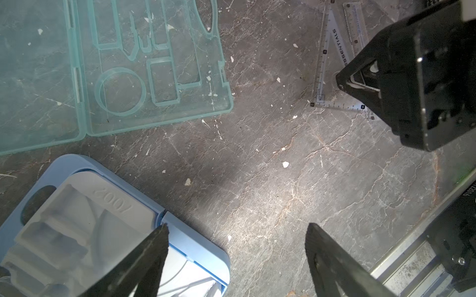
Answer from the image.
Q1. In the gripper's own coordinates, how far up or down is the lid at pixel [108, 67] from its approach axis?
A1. Looks like 7.5 centimetres up.

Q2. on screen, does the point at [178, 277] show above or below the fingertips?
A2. In the photo, the point at [178, 277] is below the fingertips.

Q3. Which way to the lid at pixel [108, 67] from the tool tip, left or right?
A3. Left, no doubt.

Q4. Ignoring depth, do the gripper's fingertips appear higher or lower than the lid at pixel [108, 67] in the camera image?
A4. In the camera image, the gripper's fingertips appear lower than the lid at pixel [108, 67].

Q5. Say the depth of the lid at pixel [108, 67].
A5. 18.4 centimetres, roughly.

